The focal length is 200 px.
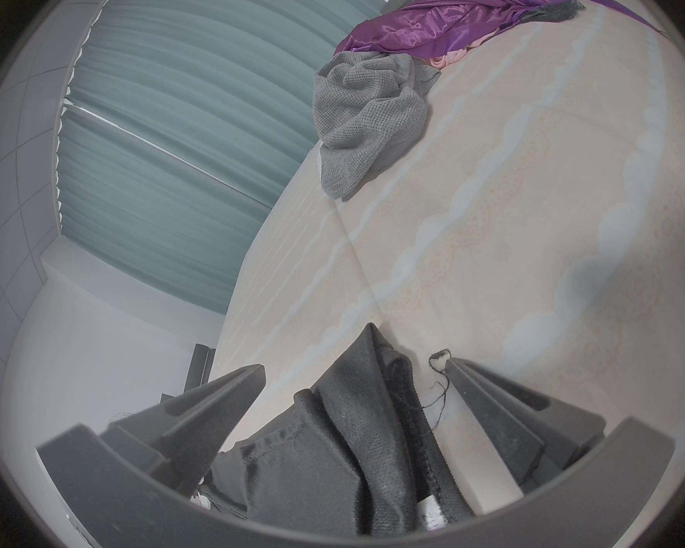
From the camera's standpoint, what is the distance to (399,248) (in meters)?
0.13

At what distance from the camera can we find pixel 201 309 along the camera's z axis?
7.436 ft

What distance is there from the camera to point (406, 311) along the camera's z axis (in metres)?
0.11

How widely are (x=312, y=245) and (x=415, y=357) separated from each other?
21.2cm

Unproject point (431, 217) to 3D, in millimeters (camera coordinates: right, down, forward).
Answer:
(57, -36, 115)

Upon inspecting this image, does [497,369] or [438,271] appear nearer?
[497,369]

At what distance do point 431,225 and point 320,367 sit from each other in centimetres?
13.1

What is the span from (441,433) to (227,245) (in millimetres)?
1965

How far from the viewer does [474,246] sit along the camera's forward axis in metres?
0.09

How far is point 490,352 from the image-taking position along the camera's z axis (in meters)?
0.06

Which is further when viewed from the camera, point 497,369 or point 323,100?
point 323,100

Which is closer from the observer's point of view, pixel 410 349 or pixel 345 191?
pixel 410 349

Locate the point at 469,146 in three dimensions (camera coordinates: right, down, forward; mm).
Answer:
(88, -89, 107)

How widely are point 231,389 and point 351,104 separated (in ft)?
0.85

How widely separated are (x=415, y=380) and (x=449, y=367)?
0.83 inches

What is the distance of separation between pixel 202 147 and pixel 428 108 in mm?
1570

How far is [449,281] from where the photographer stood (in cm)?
9.1

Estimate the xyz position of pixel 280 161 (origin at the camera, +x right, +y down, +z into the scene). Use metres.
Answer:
(-0.444, -0.789, 1.246)

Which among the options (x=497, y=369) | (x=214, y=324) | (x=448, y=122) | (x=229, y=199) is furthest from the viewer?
(x=214, y=324)

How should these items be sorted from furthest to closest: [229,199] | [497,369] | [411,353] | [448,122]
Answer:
[229,199] > [448,122] > [411,353] > [497,369]

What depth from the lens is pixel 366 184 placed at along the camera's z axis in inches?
8.23

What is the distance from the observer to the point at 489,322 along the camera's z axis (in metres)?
0.07

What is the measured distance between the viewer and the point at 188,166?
112.9 centimetres
